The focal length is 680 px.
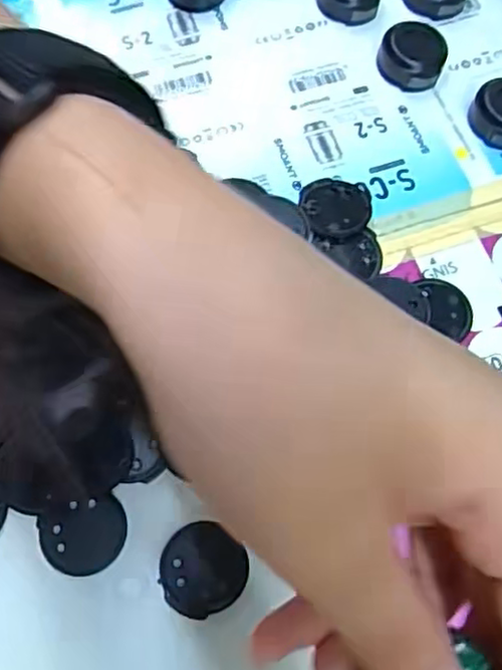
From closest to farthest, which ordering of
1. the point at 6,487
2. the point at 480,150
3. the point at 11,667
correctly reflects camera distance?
the point at 11,667
the point at 6,487
the point at 480,150

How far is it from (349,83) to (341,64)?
1.2 centimetres

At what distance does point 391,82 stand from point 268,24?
66 millimetres

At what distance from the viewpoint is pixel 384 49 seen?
30.7 cm

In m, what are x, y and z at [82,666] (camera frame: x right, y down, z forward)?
(-0.055, 0.108, 0.220)

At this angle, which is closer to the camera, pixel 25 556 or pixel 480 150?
pixel 25 556

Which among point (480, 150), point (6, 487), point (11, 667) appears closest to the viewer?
point (11, 667)

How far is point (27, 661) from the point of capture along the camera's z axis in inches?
8.58

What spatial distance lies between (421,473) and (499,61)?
10.72 inches

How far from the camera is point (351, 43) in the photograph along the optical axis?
0.319 m

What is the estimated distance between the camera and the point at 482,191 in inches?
11.32

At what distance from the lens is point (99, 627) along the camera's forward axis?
0.224 metres

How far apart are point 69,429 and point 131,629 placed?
0.273 feet

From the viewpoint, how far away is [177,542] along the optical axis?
0.767 feet

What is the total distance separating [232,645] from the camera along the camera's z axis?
22.2cm

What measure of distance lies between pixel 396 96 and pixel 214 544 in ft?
0.685

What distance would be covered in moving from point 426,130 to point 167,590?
0.218 meters

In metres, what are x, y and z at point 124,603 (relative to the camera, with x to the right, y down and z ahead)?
(-0.042, 0.090, 0.227)

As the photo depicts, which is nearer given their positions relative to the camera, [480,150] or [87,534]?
[87,534]

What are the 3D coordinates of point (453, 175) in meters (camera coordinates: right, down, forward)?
(0.087, -0.069, 0.292)

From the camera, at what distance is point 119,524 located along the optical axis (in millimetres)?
236

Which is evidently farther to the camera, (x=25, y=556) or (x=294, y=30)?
(x=294, y=30)

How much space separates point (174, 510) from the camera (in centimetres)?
23.8
